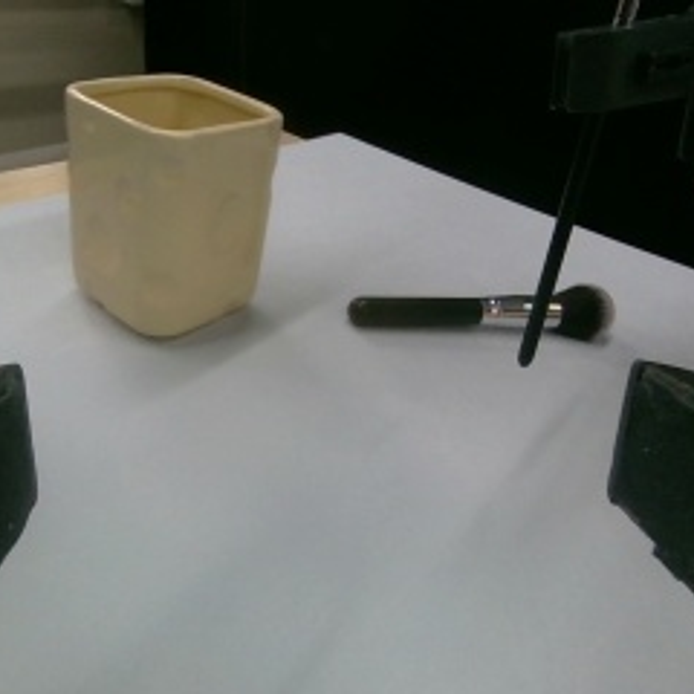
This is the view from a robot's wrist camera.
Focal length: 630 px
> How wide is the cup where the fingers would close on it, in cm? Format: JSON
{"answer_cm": 9.6}
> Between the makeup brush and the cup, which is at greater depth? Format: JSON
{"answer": "makeup brush"}
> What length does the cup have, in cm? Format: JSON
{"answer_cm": 13.6}
